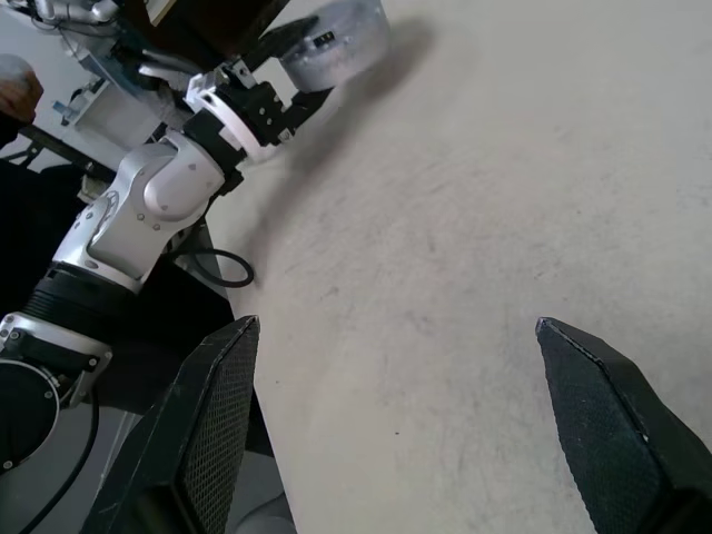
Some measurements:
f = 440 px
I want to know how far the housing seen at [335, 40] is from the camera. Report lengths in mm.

About 290 millimetres from the camera.

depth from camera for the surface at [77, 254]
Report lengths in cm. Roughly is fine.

It's 27 centimetres away.

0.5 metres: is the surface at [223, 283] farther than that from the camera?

no

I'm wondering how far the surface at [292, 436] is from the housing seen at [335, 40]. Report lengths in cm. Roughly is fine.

I'd say 25 centimetres.

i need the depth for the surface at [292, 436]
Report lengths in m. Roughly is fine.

The depth is 0.24 metres.

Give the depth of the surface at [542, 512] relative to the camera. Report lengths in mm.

The depth is 151 millimetres.

